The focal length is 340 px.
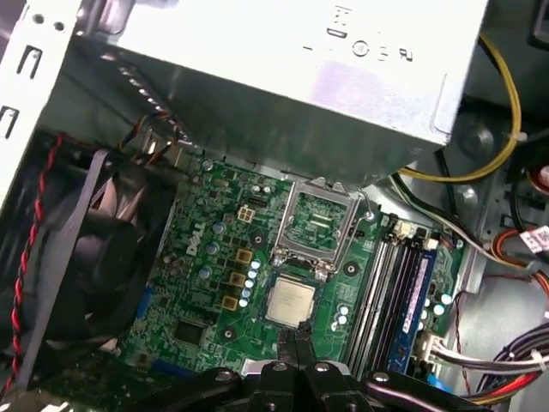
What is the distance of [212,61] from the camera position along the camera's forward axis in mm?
128

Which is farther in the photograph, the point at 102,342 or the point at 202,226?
the point at 202,226

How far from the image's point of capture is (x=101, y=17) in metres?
0.127

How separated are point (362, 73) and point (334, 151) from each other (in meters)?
0.054

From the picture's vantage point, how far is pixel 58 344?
148mm

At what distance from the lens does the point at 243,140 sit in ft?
0.701

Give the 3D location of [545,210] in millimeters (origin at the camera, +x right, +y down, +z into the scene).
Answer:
(216, 0, 267)

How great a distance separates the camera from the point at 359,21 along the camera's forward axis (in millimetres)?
128

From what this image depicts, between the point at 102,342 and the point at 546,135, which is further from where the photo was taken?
the point at 546,135

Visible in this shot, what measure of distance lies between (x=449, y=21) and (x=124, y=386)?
258mm

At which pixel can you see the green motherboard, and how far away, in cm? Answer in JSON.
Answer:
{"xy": [215, 258], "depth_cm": 26.3}

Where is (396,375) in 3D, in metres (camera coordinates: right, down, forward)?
(0.039, 0.052, 0.107)

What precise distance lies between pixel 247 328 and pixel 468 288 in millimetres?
175

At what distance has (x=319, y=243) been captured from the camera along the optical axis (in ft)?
0.863

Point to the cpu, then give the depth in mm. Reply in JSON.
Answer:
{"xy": [289, 302], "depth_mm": 254}

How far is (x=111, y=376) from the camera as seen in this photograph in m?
0.219

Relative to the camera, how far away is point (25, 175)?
0.401 feet

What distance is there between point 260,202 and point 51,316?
16.1cm

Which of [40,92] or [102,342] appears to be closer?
[40,92]
